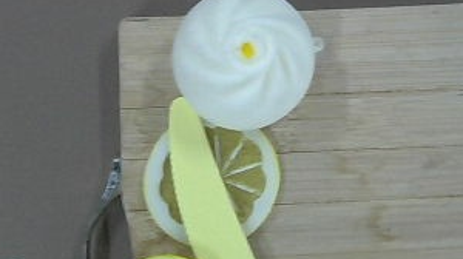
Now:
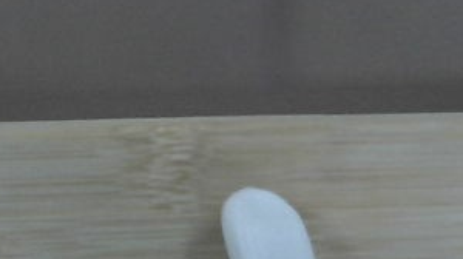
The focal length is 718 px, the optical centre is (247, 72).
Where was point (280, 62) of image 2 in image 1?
out of view
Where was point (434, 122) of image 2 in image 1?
out of view
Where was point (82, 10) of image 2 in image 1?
out of view
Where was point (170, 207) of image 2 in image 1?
out of view
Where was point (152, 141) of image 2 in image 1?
out of view
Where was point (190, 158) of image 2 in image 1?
out of view
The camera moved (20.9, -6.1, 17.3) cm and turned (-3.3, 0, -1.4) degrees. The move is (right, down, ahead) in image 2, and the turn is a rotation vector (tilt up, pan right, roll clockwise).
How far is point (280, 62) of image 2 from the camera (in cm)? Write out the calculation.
Same point in image 1: out of view, so can't triangulate
Estimated depth ≈ 17.2 cm
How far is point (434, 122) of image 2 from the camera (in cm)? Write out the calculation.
Same point in image 1: out of view, so can't triangulate
Estimated depth ≈ 15.9 cm
